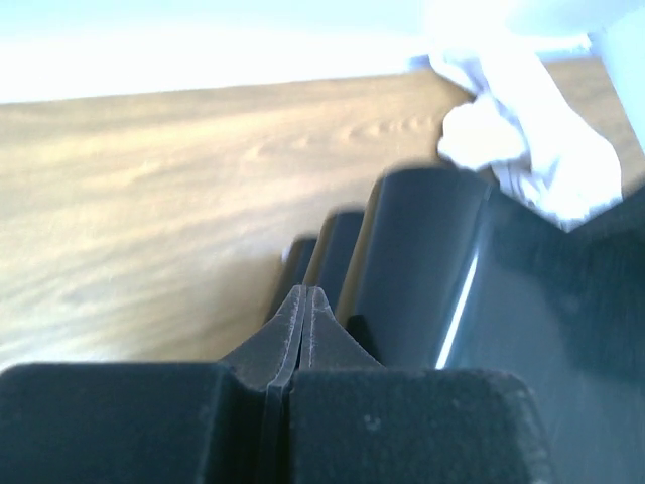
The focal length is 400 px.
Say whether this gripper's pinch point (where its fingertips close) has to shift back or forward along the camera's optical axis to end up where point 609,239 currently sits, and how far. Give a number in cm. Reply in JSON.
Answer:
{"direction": "forward", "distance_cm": 3.1}

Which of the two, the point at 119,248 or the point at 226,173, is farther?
the point at 226,173

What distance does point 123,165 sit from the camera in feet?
0.91

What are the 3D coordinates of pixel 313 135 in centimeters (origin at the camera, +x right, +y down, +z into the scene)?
(-1.0, -9.9, 35.1)

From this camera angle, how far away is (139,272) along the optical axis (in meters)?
0.27

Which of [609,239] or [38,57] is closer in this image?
[609,239]

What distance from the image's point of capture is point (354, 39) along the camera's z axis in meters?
0.39

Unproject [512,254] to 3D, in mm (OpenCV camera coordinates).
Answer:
(74, 3, 155)

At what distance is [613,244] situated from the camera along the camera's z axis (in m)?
0.18

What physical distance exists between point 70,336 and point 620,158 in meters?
0.69

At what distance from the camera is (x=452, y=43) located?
0.41 meters

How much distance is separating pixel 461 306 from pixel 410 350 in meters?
0.02

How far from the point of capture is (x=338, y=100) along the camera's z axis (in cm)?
37.2

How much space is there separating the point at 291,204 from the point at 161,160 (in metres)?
0.10

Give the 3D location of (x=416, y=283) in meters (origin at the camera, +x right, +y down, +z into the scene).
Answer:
(0.033, 0.013, 0.141)

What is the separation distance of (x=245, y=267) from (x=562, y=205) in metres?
0.32

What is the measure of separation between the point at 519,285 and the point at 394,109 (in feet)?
0.95

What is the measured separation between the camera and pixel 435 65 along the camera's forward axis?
433 mm

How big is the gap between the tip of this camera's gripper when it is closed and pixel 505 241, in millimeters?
80

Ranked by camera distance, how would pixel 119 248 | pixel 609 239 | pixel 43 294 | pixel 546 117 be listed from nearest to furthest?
pixel 609 239 < pixel 43 294 < pixel 119 248 < pixel 546 117

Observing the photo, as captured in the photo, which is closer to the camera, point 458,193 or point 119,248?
point 458,193

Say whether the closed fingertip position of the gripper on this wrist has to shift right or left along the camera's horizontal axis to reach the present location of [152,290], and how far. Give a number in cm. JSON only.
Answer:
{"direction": "left", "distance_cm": 11.1}

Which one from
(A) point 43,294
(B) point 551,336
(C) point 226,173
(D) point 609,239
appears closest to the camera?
(B) point 551,336

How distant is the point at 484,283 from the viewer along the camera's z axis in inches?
5.69

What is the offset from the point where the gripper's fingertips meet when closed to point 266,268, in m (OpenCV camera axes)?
(-0.039, -0.002, 0.156)

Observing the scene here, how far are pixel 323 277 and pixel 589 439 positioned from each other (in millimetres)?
127

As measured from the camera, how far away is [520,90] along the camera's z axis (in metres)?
0.40
